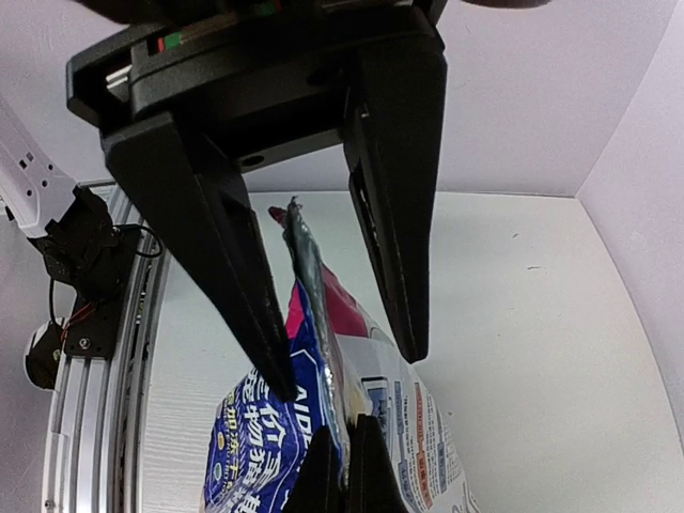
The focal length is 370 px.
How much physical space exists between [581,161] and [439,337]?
0.441m

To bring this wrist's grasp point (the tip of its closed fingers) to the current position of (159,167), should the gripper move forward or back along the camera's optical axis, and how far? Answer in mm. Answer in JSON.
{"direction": "back", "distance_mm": 24}

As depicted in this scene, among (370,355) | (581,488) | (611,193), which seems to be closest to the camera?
(370,355)

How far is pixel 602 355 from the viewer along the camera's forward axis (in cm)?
40.9

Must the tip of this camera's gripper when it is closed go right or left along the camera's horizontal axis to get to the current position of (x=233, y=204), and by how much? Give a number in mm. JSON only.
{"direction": "left", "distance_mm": 27}

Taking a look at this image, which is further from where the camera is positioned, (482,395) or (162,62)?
(482,395)

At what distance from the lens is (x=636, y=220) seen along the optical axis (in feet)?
1.540

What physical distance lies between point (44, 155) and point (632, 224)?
809 mm

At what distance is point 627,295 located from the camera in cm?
47.2

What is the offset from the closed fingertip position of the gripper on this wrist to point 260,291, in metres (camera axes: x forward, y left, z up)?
(0.002, 0.019, 0.043)

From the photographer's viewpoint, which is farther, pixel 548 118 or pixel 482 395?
pixel 548 118

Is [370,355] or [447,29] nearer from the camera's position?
[370,355]

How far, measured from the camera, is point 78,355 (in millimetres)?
352

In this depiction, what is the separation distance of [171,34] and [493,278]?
492 millimetres

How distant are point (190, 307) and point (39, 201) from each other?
22.2cm

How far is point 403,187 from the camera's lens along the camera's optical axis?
7.9cm

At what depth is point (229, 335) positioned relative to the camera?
16.10 inches

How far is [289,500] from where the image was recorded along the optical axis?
0.064 m

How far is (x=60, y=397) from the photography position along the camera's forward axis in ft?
1.064

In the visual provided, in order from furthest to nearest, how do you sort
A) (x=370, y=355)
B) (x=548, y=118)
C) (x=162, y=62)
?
(x=548, y=118)
(x=370, y=355)
(x=162, y=62)

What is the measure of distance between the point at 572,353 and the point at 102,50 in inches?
21.29

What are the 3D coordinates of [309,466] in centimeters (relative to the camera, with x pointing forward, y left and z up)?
(7.4, 0.6, -4.8)

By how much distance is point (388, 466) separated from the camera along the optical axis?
0.073 meters

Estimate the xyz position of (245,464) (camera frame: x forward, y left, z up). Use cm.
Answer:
(16.0, 4.4, -10.3)

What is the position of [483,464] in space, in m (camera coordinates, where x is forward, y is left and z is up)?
(0.330, -0.160, -0.223)

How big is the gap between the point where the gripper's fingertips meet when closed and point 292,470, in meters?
0.034

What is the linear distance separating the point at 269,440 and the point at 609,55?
630 millimetres
